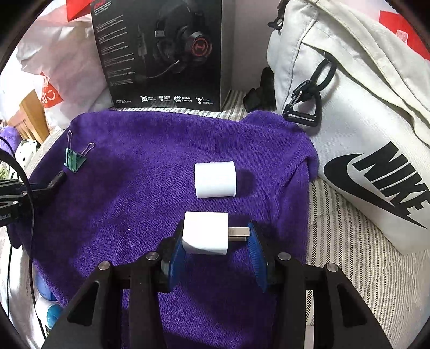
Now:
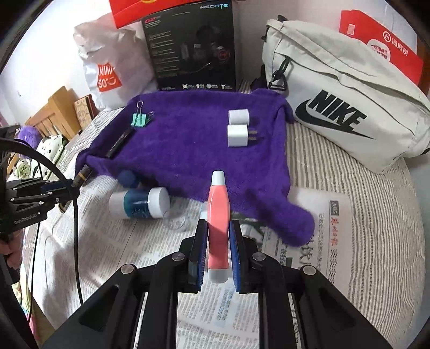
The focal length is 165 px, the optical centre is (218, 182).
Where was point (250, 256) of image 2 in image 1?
on the gripper
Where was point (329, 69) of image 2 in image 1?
[395, 98]
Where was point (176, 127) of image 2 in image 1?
[111, 183]
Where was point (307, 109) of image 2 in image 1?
[349, 169]
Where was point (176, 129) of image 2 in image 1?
[109, 188]
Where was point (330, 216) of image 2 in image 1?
out of view
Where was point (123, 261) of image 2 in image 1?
out of view
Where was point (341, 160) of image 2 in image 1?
[374, 250]
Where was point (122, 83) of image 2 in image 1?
[62, 97]
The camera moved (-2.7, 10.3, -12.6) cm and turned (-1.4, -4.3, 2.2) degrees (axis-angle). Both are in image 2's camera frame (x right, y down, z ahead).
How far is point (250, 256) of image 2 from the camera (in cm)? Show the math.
Same point in image 1: it moves with the camera, so can't triangulate
Depth ~ 7.9 cm
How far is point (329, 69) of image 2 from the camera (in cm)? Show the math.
Same point in image 1: (395, 98)
Lens distortion: too large to triangulate
Depth ~ 17.0 cm
